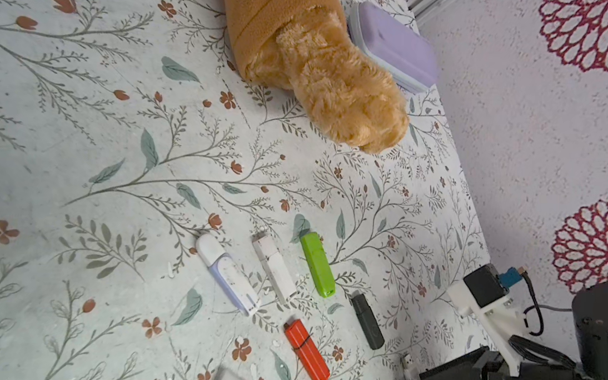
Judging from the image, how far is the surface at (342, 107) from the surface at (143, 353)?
Approximately 21.8 cm
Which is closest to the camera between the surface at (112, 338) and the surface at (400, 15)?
The surface at (112, 338)
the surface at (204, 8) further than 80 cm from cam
No
